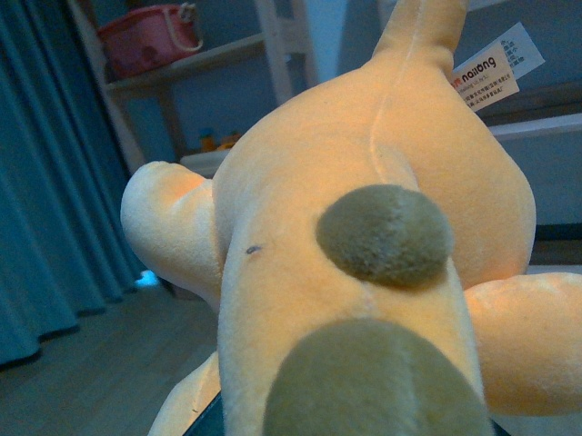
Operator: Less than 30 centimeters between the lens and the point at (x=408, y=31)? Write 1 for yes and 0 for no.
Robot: 1
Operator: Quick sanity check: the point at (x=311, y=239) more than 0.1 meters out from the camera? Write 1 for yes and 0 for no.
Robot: 0
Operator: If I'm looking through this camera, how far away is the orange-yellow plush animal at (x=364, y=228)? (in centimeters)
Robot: 6.1 centimeters
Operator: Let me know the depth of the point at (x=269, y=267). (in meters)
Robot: 0.065 meters
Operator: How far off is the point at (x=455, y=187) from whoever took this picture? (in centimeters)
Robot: 10.2 centimeters
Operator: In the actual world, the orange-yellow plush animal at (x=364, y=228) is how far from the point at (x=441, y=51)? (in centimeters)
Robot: 11.1 centimeters
